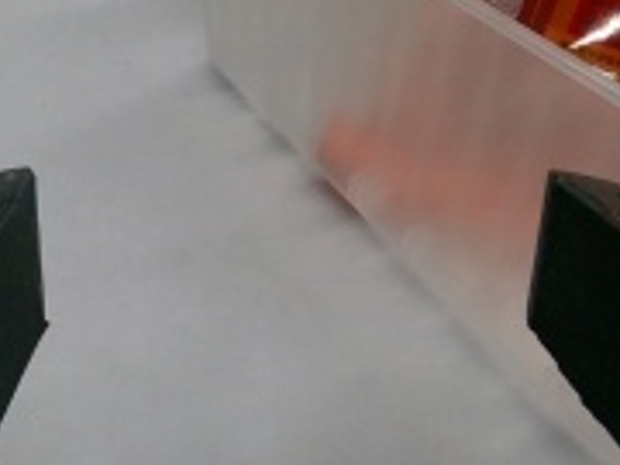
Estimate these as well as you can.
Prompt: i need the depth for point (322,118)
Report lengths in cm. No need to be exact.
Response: Its depth is about 23 cm.

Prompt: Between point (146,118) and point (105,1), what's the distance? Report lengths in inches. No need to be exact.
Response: ~3 in

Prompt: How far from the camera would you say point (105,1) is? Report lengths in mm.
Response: It's 318 mm away.

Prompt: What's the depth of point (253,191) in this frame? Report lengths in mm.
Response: 247 mm from the camera.

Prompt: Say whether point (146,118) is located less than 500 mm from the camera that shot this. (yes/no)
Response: yes

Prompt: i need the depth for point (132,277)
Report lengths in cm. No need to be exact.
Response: Around 22 cm.

